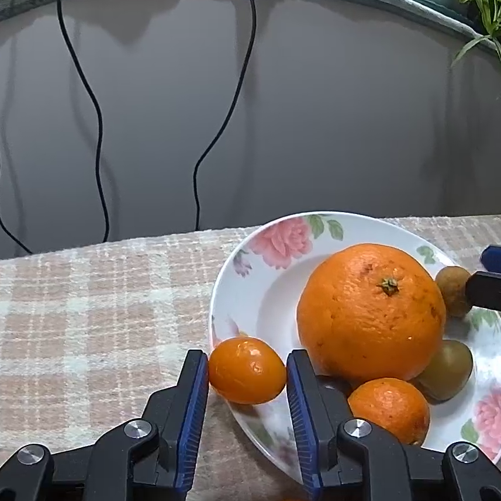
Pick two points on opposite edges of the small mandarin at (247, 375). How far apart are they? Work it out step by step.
True size ≈ 2.4 cm
Opposite edges: (247, 336), (247, 406)
Apparent size = 406 - 336 = 70 px
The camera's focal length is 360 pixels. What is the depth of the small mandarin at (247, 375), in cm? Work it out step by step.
Depth = focal length · true size / apparent size = 360 · 2.4 / 70 = 12.3 cm
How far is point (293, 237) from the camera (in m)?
0.210
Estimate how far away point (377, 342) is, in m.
0.136
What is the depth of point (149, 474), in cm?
6.8
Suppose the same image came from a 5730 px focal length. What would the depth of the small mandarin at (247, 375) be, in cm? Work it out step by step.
Depth = focal length · true size / apparent size = 5730 · 2.4 / 70 = 196.5 cm
